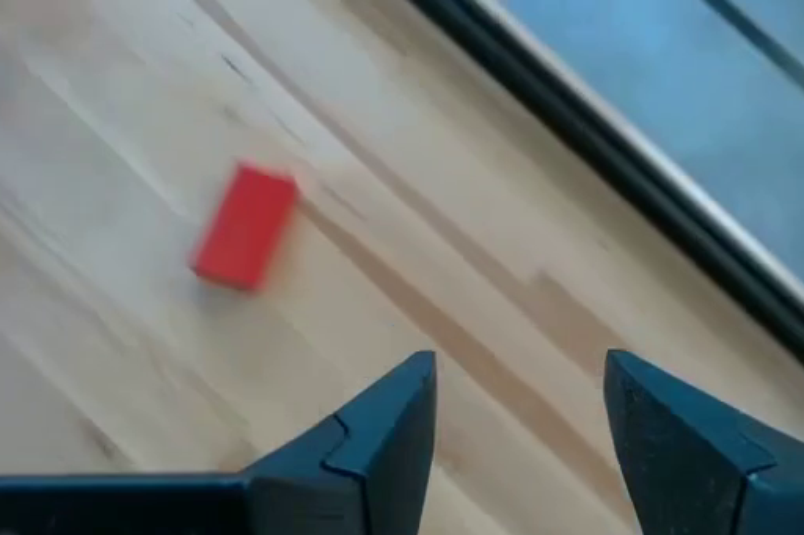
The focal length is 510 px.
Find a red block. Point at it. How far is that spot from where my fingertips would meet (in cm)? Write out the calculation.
Where the fingertips would meet: at (529, 370), depth ≈ 10.9 cm
Red block: at (245, 228), depth ≈ 25.1 cm
Forward = object depth − fingertip depth = 25.1 − 10.9 = 14.2 cm
Right of the fingertips ≈ -12.6 cm
Down from the fingertips ≈ -4.6 cm
Total distance = √(forward² + right² + down²) = √(14.2² + (-12.6)² + (-4.6)²) = 19.5 cm
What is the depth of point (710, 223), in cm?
31.4
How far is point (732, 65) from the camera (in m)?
1.280
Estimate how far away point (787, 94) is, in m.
1.300
